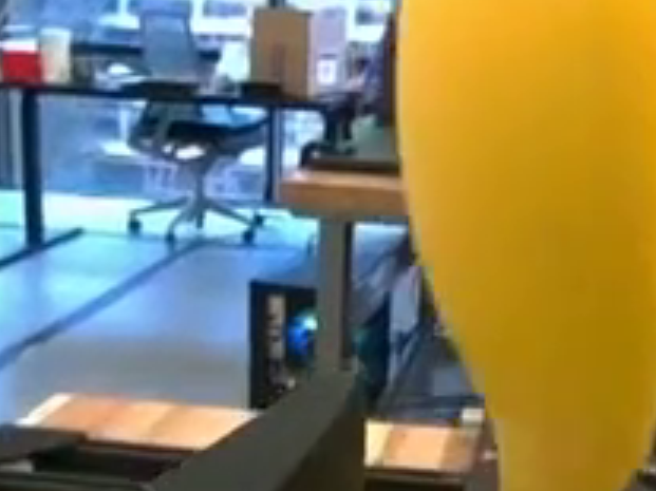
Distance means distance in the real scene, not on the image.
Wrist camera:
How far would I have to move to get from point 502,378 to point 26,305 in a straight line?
Best guess: 4040 mm.
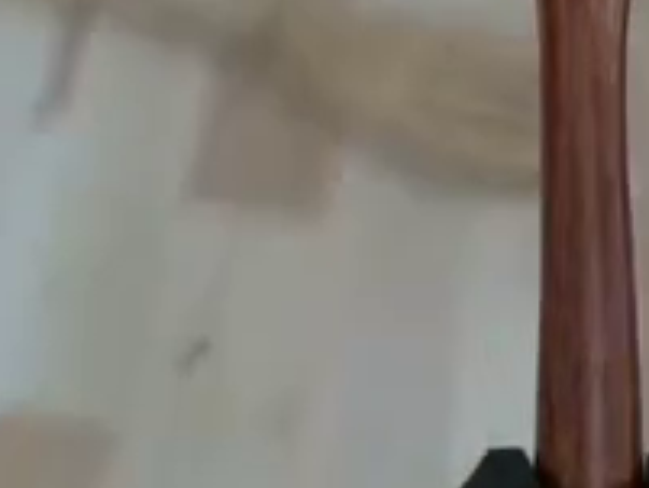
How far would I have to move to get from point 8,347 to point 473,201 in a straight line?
Best guess: 152 mm.
